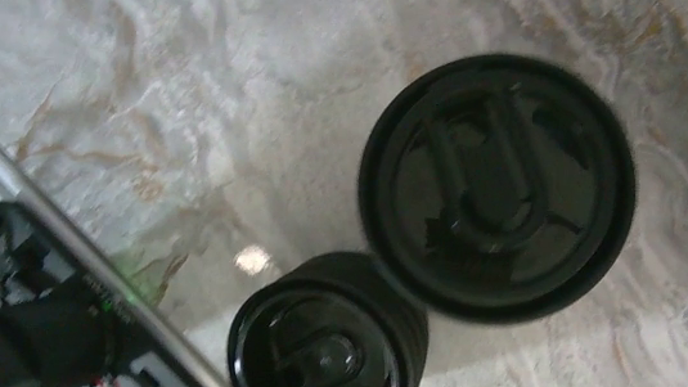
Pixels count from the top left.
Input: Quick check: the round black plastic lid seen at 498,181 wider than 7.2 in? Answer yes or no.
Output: No
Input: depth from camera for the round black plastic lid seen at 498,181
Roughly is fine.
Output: ~16 cm
